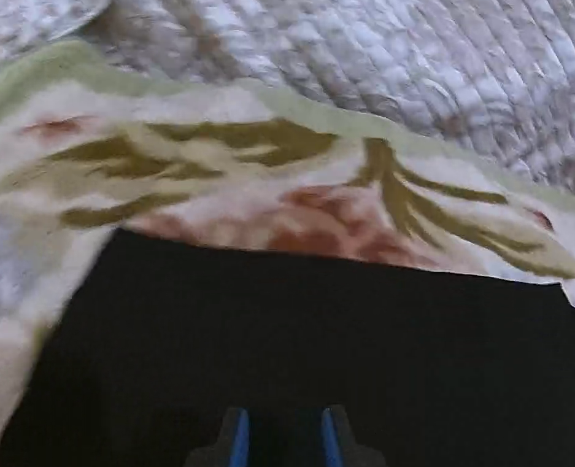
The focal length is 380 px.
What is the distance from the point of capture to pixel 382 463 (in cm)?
8.0

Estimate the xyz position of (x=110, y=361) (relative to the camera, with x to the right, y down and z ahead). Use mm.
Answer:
(-75, 51, 140)

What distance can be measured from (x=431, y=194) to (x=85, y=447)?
33.5 cm

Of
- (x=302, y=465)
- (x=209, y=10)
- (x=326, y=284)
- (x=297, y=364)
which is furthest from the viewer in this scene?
(x=209, y=10)

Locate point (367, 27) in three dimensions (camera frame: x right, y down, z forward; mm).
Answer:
(93, -255, 403)

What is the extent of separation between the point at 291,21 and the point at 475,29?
0.756 ft

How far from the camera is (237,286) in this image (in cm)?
19.4

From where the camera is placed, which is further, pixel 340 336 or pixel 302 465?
pixel 340 336

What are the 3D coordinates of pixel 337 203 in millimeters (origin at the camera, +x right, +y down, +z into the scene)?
(36, -23, 276)

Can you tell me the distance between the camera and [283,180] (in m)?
0.303

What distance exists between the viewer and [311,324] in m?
0.184

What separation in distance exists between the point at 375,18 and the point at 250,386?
433 mm

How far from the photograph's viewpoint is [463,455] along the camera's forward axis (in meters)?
0.141

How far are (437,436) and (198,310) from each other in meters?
0.131

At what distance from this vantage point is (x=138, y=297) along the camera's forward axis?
0.558ft

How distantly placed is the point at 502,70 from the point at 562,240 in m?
0.226

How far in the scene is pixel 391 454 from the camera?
0.453 ft

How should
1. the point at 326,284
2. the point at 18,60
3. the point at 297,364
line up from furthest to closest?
the point at 18,60
the point at 326,284
the point at 297,364

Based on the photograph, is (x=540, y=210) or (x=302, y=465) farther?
(x=540, y=210)

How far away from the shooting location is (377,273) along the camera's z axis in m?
0.218

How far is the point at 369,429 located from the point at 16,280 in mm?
178

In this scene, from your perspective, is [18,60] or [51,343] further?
[18,60]

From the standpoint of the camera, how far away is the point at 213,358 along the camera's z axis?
0.158 metres
